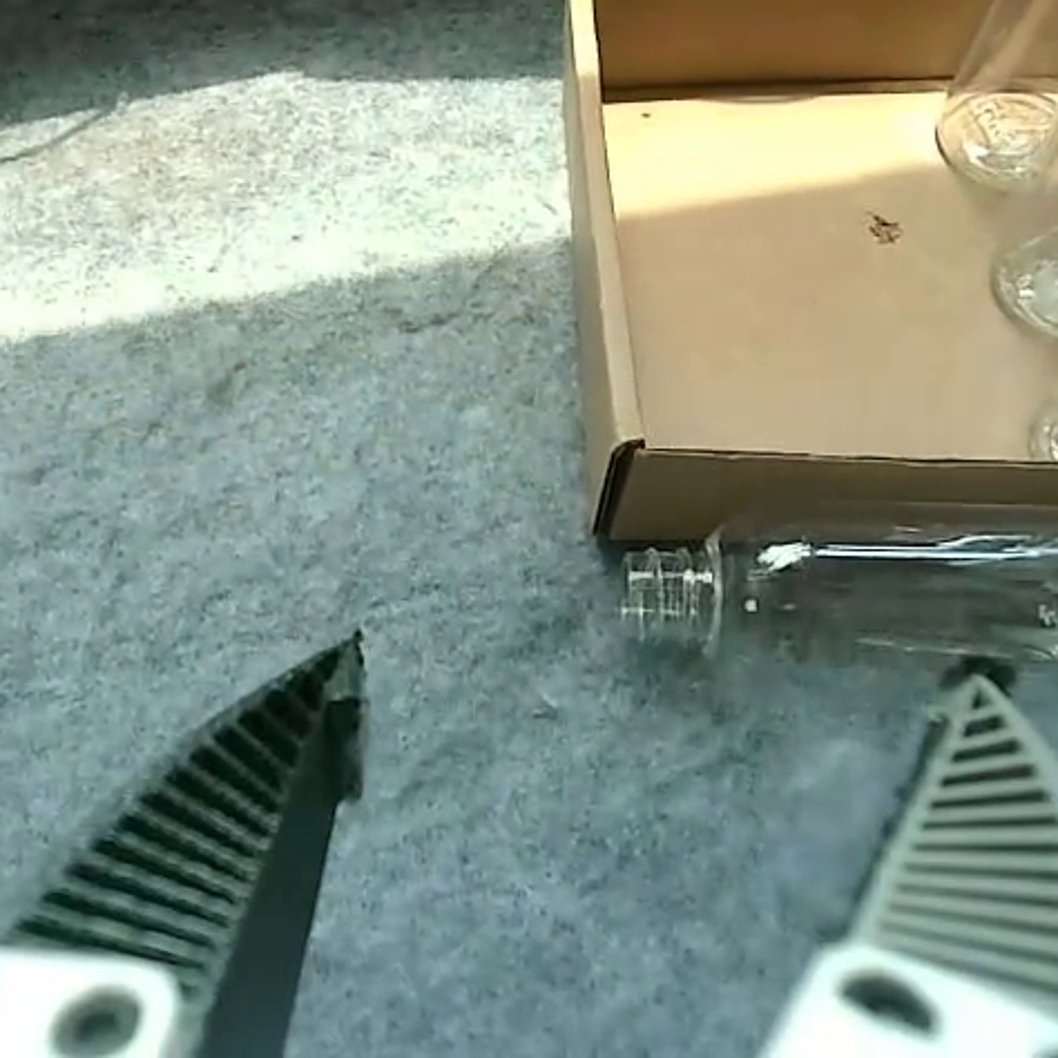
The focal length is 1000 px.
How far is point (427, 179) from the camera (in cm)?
28.8
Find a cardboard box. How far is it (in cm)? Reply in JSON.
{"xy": [795, 331], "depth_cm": 25.3}
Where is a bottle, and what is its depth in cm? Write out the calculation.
Location: (958, 579)
Endpoints: (862, 646), (866, 505)
Size in the image = √((866 − 862)² + (646 − 505)²) = 141 px
Actual size ≈ 2.9 cm
Depth = focal length × actual size ÷ size in the image = 1000 × 2.9 ÷ 141 = 20.6 cm
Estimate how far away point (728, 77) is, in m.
0.29
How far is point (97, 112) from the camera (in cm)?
31.0
